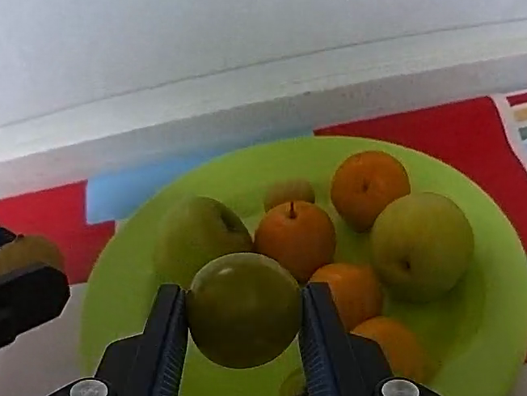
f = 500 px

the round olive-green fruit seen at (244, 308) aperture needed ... 1.1 inches.
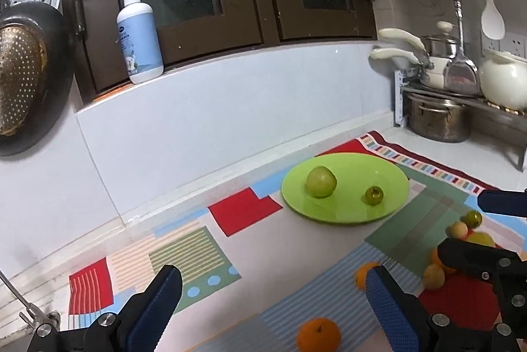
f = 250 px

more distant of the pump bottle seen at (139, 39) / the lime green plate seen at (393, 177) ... The lime green plate.
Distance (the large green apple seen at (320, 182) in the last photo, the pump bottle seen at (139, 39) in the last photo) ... 14.4 inches.
